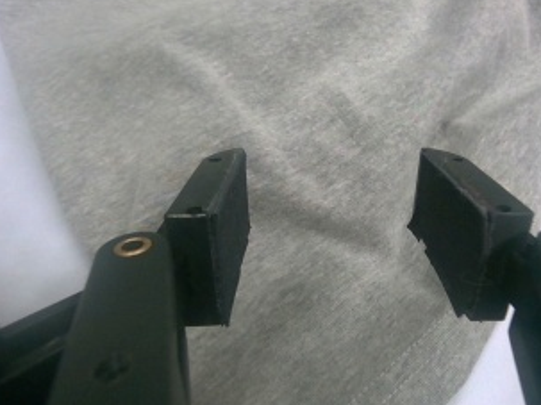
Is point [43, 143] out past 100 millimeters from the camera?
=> yes
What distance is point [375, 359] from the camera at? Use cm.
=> 11.7 centimeters
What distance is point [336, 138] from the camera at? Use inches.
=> 6.3 inches
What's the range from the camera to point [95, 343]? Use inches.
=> 2.3 inches
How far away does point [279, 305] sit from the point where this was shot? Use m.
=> 0.126 meters
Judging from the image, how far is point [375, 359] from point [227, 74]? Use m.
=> 0.127 meters
